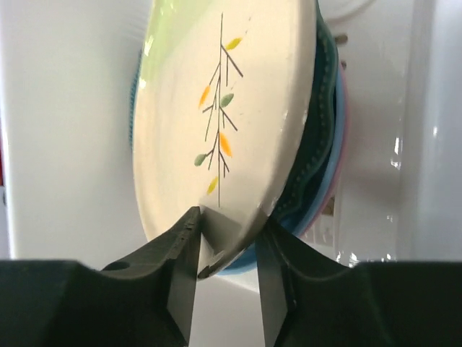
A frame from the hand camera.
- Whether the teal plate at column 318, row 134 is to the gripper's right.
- Yes.
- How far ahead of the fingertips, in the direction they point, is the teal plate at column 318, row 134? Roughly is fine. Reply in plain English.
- Projected onto the approach axis, the distance from the fingertips to the teal plate at column 318, row 134 comes to 3 cm.
